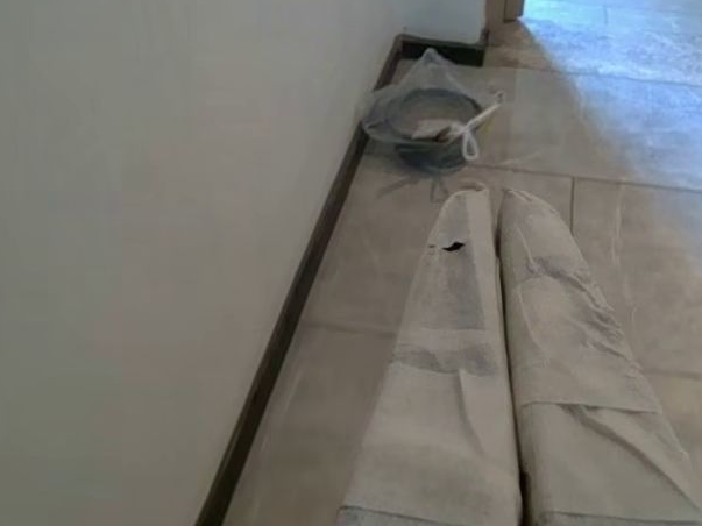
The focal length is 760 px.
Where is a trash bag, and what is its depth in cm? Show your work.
Location: (427, 113)
Endpoints: (391, 85), (478, 155)
Size in pixels = √((478 − 391)² + (155 − 85)²) = 112 px
Actual size ≈ 19.3 cm
Depth = focal length × actual size / size in pixels = 760 × 19.3 / 112 = 131.0 cm
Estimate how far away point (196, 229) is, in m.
0.678
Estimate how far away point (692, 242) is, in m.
1.172
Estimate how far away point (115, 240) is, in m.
0.540
